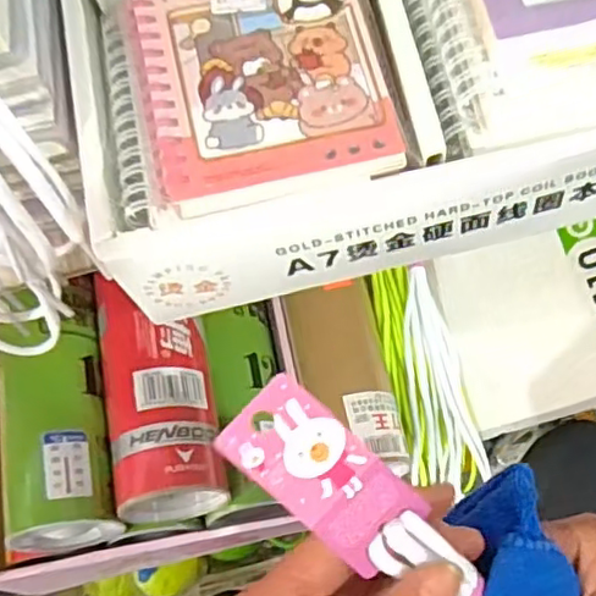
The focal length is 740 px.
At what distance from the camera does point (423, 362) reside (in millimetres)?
534

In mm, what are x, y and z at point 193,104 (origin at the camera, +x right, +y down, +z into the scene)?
(-36, -71, 302)

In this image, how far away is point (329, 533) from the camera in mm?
256

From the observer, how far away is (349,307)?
54.3 centimetres

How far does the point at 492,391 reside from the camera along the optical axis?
52.8 cm

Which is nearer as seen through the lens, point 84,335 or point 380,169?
point 380,169

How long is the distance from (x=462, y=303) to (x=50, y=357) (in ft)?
0.919

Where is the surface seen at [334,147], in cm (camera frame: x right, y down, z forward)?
(1.5, -5.4, 28.5)

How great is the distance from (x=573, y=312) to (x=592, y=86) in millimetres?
262

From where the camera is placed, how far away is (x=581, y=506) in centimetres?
55.3

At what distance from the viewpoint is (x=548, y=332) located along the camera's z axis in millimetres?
511

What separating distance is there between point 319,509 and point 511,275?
0.331 metres

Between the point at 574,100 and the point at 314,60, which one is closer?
the point at 574,100

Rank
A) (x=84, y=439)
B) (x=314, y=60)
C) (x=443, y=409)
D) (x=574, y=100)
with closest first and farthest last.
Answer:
(x=574, y=100) < (x=314, y=60) < (x=84, y=439) < (x=443, y=409)

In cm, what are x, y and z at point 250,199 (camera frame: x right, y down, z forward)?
(-1.5, -3.4, 28.7)

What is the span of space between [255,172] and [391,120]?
0.180 feet

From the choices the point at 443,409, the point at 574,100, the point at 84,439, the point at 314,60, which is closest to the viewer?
the point at 574,100

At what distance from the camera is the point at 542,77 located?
276 millimetres

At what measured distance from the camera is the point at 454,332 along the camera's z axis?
1.748ft

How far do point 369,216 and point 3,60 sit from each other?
0.465 feet

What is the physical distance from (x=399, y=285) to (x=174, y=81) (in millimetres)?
283

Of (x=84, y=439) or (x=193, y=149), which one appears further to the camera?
(x=84, y=439)

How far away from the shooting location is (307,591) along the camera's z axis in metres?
0.249
